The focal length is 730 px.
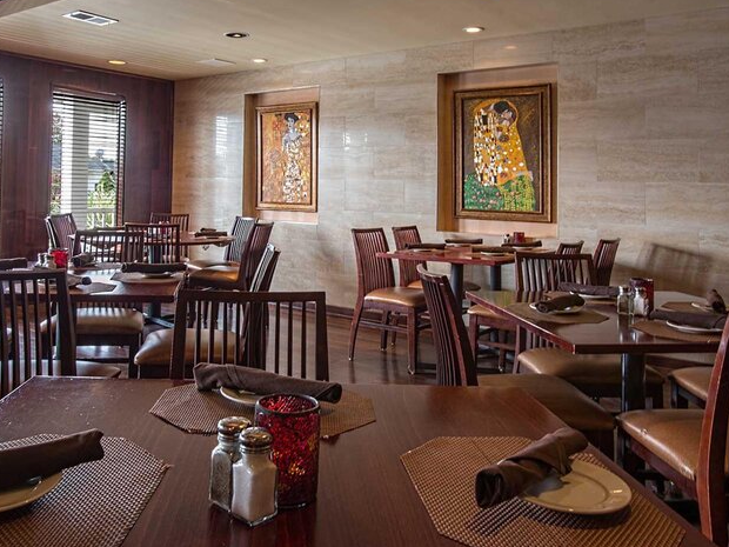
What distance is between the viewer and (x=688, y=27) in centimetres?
538

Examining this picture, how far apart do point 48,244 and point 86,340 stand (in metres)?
3.81

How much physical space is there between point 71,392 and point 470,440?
85 cm

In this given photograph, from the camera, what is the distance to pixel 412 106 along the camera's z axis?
6795 mm

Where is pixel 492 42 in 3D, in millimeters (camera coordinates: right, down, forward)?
(1077, -1951, 6269)

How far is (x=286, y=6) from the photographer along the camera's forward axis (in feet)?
17.2

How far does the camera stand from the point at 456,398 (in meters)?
1.60

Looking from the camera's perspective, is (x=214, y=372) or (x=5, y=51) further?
(x=5, y=51)

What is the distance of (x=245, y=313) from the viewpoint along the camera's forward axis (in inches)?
99.4

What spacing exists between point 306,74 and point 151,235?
258cm

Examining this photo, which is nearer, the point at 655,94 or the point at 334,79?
the point at 655,94

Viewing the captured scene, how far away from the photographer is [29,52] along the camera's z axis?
23.1 ft

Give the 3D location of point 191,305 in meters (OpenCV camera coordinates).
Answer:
(-0.60, 0.11, 2.49)

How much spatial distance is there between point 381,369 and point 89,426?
3.85 meters

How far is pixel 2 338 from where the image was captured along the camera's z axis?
2.40 metres

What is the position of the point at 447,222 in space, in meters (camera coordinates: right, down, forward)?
(0.76, -0.46, 6.77)

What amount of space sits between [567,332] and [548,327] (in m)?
0.09

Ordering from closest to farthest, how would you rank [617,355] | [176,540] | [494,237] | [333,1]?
[176,540] < [617,355] < [333,1] < [494,237]

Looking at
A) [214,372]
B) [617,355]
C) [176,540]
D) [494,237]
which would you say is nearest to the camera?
[176,540]

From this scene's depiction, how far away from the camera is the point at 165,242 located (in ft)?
19.1

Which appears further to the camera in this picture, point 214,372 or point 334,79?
point 334,79

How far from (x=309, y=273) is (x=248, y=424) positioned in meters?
6.64

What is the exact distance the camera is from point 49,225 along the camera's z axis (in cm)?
600
